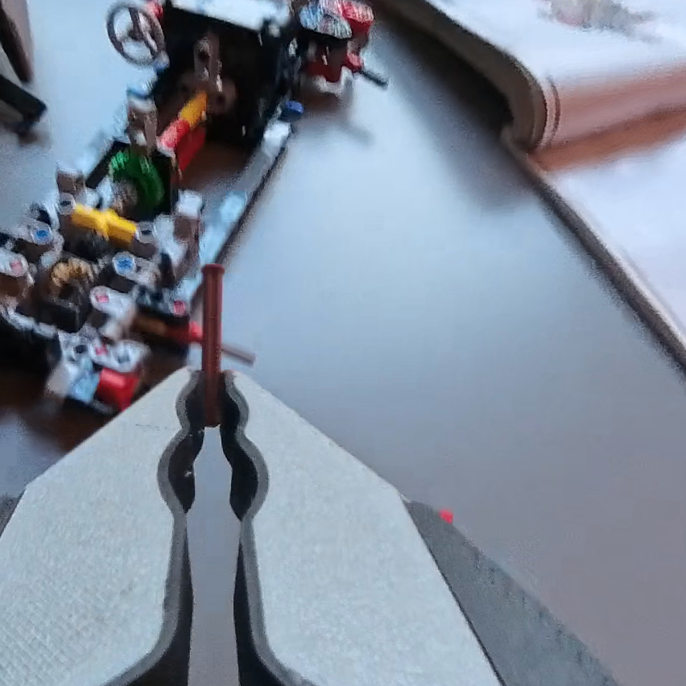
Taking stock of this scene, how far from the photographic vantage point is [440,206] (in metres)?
0.30

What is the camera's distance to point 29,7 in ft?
1.09

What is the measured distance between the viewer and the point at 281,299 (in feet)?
0.83

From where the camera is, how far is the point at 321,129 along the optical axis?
1.033ft

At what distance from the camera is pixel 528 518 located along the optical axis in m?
0.22

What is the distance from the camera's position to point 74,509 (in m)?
0.09

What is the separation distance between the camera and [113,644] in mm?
65

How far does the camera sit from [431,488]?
0.718 feet

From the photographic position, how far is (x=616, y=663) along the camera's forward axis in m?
0.20
